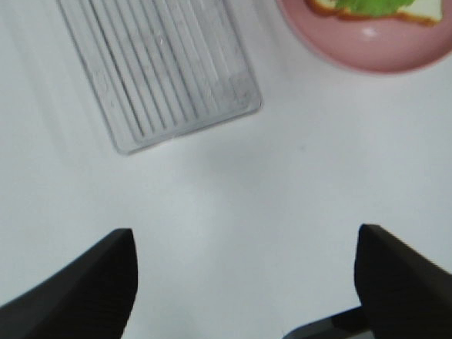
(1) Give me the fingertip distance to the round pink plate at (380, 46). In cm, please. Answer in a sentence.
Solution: The round pink plate at (380, 46) is located 31.5 centimeters from the end effector's fingertips.
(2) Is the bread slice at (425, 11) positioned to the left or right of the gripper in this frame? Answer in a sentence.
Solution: Relative to the end effector, the bread slice at (425, 11) falls on the right.
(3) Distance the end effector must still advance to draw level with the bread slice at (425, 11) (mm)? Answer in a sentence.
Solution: The remaining forward travel before the fingers are even with the bread slice at (425, 11) is 273 millimeters.
